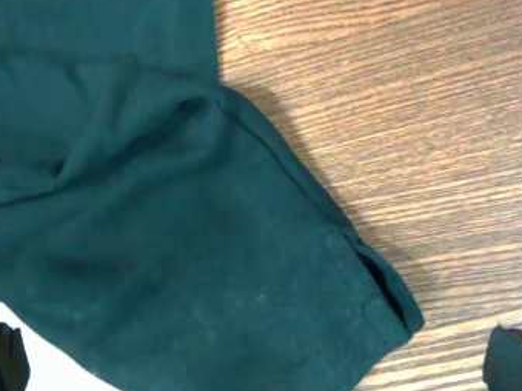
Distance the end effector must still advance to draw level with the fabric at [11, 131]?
Roughly 0.148 m.
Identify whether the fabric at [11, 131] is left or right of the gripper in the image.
My answer: left.
